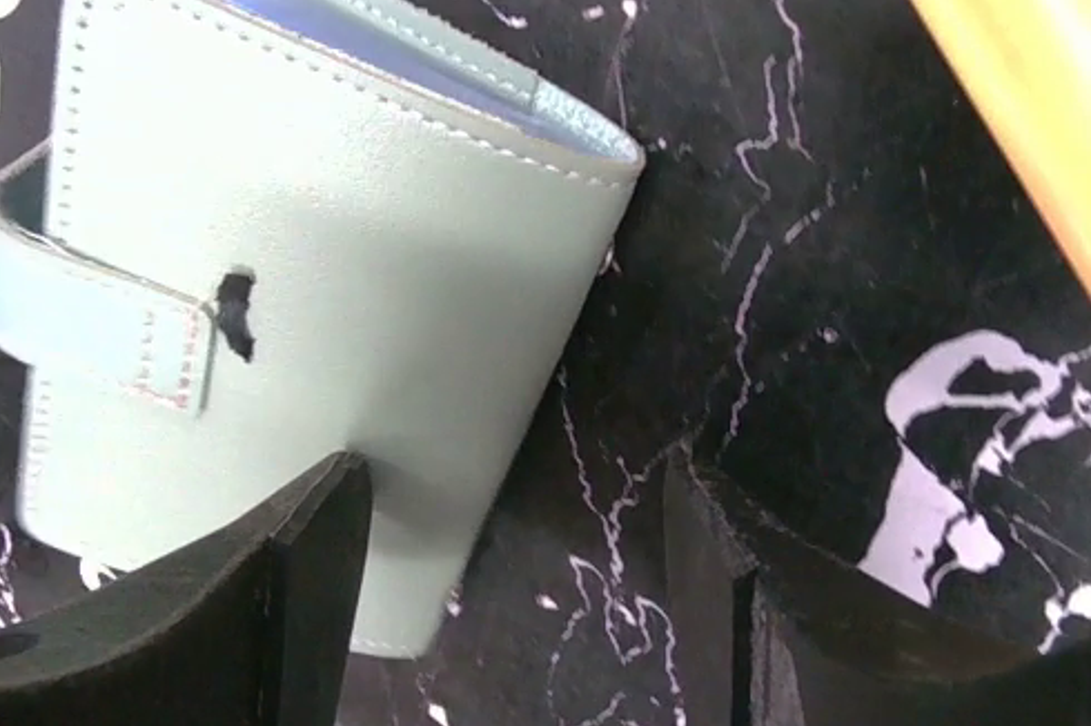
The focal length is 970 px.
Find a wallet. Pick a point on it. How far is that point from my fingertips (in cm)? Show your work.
Where the fingertips would meet: at (511, 476), depth ~ 14.9 cm
Wallet: at (295, 239), depth ~ 13.0 cm
Ahead = object depth - fingertip depth = 13.0 - 14.9 = -1.9 cm
Right of the fingertips ~ -2.8 cm
Down from the fingertips ~ -3.4 cm
Distance = sqrt(ahead**2 + right**2 + down**2) = sqrt((-1.9)**2 + (-2.8)**2 + (-3.4)**2) = 4.8 cm
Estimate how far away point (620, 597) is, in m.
0.166
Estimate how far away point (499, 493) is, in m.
0.170
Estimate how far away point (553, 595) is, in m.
0.172
